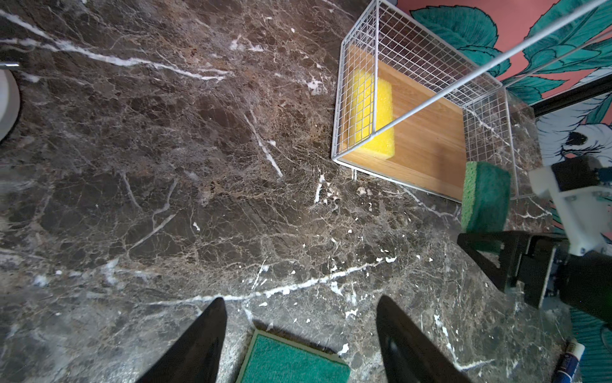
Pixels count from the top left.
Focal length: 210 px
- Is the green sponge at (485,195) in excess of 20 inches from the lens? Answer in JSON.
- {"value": false}
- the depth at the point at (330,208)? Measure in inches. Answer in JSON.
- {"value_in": 11.4}
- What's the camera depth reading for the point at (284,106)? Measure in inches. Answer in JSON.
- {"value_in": 11.4}
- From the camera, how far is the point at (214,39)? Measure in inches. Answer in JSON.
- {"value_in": 10.5}
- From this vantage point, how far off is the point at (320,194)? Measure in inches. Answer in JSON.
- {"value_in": 11.3}
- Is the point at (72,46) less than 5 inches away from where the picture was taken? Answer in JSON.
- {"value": false}
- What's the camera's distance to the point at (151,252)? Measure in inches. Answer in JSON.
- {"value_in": 7.9}
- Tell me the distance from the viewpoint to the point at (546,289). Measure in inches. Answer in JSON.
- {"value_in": 8.4}
